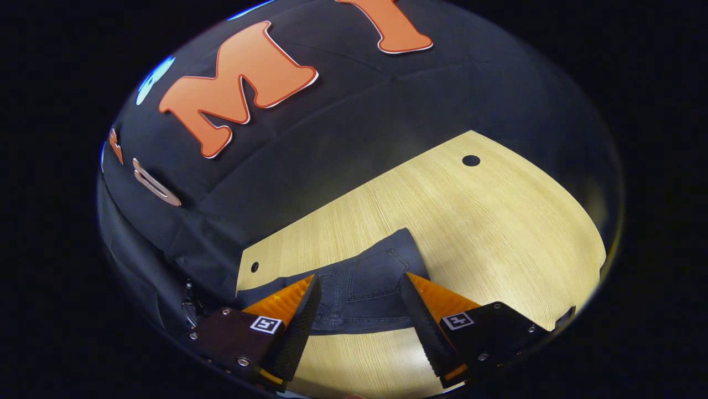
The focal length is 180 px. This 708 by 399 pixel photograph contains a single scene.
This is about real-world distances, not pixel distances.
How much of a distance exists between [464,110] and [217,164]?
74.0 centimetres

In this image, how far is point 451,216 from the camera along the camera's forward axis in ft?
1.100

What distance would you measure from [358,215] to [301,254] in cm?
21.7

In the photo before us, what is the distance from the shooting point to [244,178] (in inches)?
16.96

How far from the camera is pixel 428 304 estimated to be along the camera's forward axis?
3.50 inches

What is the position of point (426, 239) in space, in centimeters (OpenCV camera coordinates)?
(14.7, 8.3, 33.4)

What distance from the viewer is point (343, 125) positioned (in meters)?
0.387

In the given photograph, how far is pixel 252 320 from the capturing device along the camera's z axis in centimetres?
6.2

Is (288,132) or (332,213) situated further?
(332,213)

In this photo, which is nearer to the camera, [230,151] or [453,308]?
[453,308]

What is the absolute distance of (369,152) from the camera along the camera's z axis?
0.464 m

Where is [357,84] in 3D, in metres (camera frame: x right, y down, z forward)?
(0.006, -0.300, 0.308)

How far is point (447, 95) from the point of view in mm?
346

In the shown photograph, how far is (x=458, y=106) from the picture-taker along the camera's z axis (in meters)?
0.374

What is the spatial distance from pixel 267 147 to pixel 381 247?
37.9cm

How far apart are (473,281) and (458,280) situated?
2.9 cm

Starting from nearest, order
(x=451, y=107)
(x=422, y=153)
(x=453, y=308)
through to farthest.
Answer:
(x=453, y=308)
(x=451, y=107)
(x=422, y=153)
